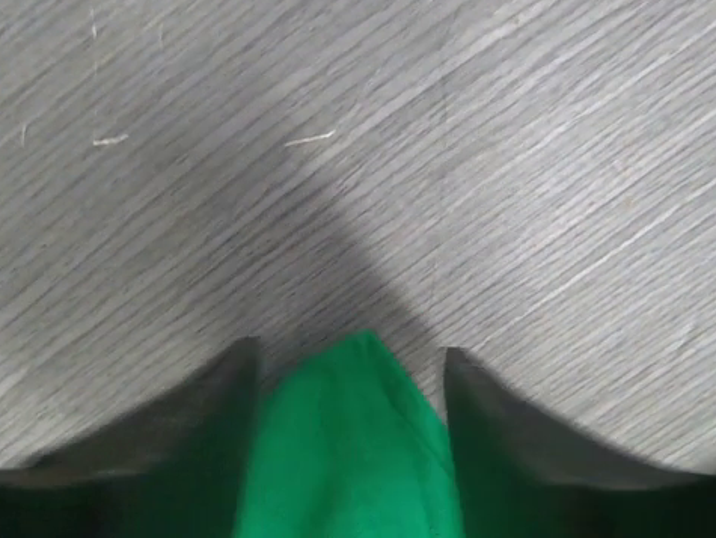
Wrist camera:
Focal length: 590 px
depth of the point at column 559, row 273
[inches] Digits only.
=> 6.2
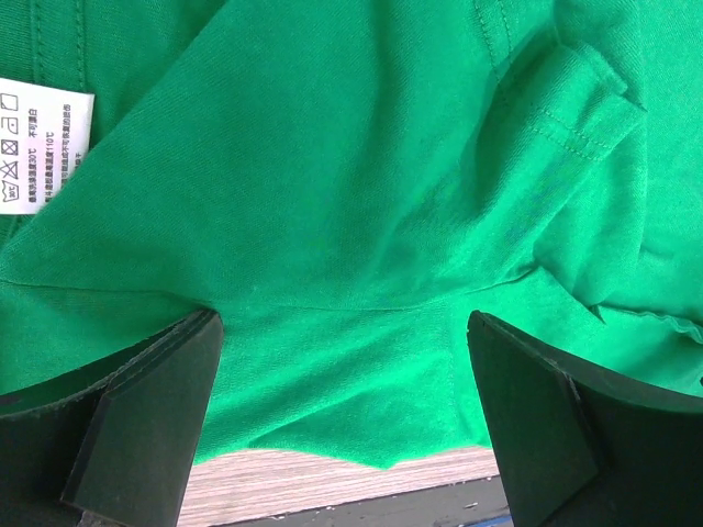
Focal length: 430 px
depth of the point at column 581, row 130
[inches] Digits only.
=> 6.2
